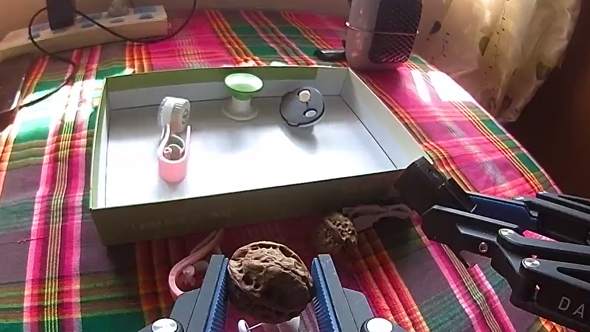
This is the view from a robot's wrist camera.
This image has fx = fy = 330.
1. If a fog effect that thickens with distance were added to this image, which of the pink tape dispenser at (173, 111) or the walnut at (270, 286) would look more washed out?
The pink tape dispenser.
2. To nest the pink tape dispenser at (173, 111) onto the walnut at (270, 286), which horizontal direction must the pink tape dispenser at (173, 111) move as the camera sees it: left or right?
Right.
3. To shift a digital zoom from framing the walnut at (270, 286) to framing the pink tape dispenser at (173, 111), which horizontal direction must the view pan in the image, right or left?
Left.
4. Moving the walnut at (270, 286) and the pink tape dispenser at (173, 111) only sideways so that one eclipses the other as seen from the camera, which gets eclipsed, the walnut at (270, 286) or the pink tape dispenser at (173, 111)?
The pink tape dispenser.
